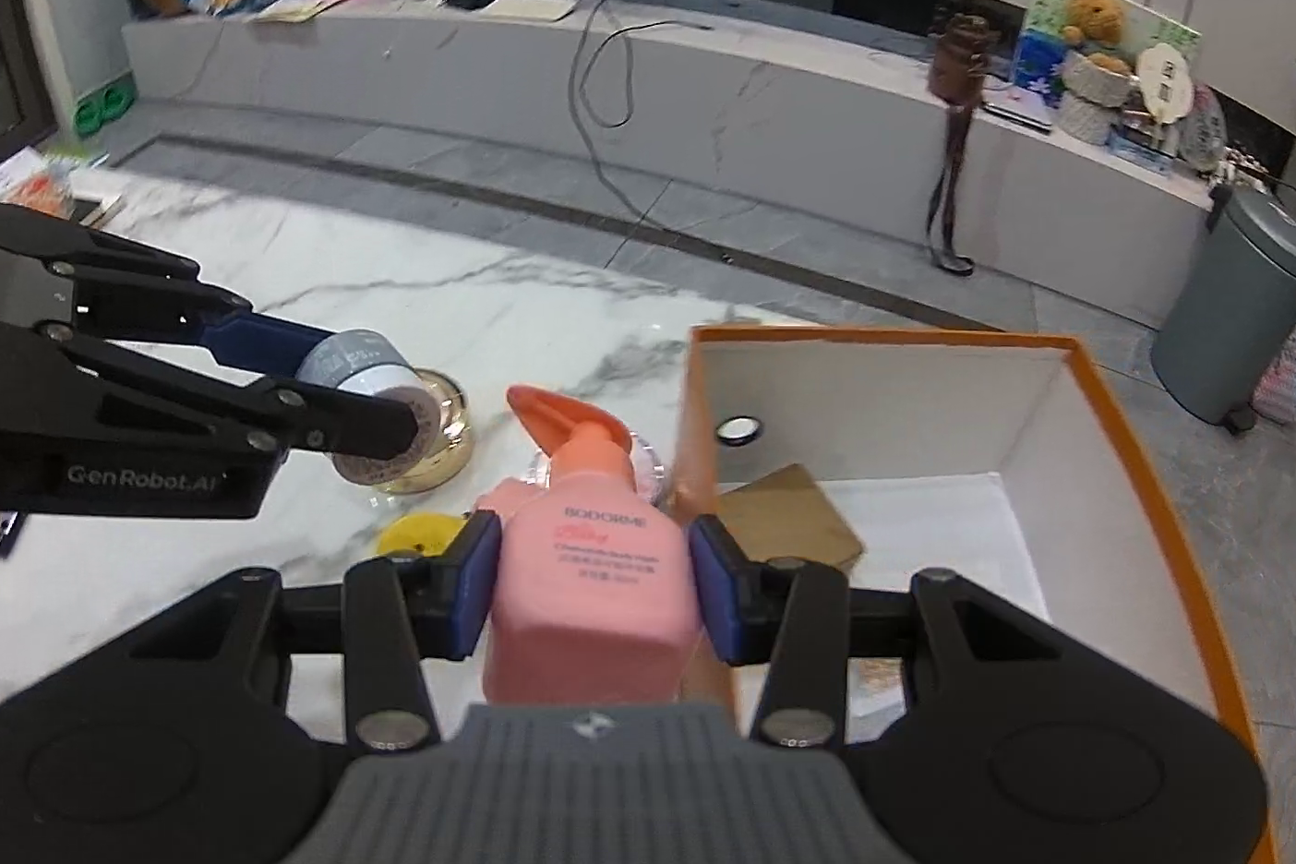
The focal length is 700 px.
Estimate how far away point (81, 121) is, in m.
1.882
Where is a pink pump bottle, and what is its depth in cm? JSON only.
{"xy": [595, 617], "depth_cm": 11.5}
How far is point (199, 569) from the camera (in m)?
0.333
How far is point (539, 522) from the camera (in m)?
0.132
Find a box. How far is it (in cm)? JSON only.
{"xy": [985, 454], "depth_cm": 36.3}
